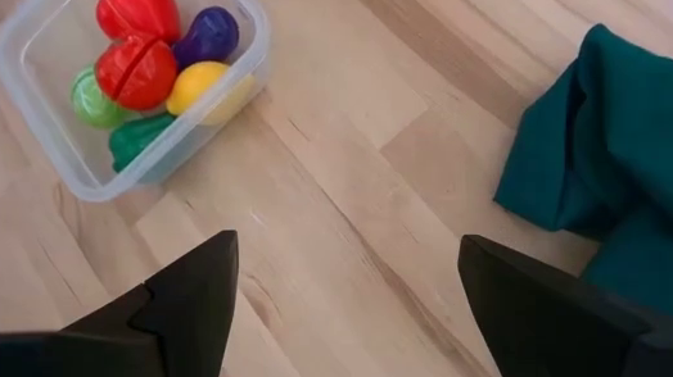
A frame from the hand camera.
Give me the depth of pixel [498, 100]. In inches, please. -> 11.1 inches
If I'm looking through this camera, how far away is pixel [523, 66], in inches? -> 11.1 inches
i need the depth for pixel [570, 114]
In inches, please. -> 9.4 inches
So how far away from us is pixel [497, 16] in this picture, in inches? -> 11.4 inches
